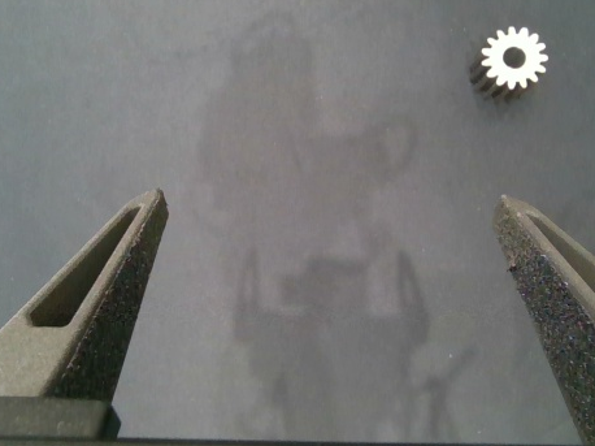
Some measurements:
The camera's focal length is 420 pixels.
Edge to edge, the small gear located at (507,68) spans 4cm.
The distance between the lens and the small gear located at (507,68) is 27cm.
